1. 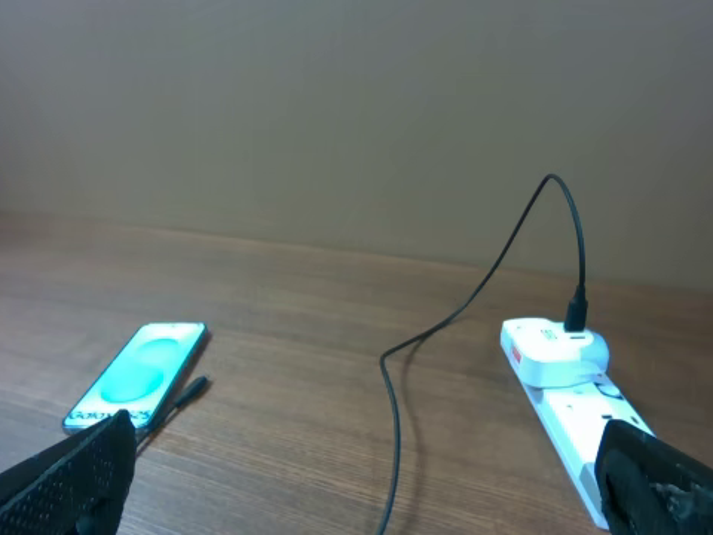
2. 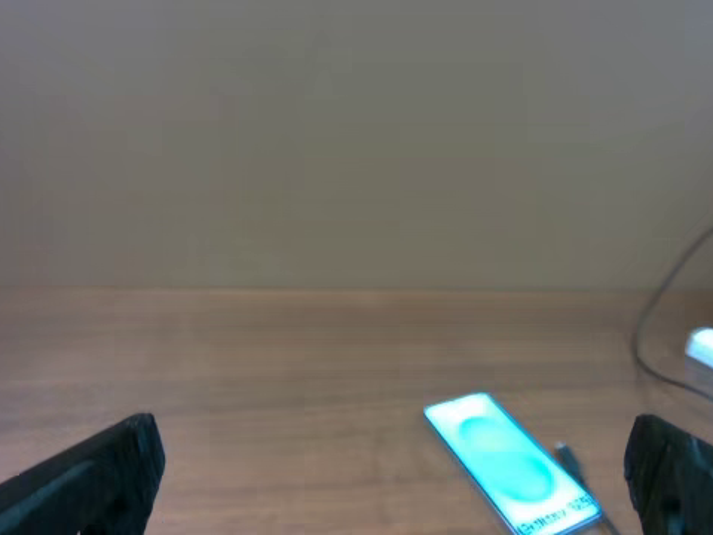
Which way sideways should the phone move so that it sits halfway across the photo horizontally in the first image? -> Right
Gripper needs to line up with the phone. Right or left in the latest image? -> Right
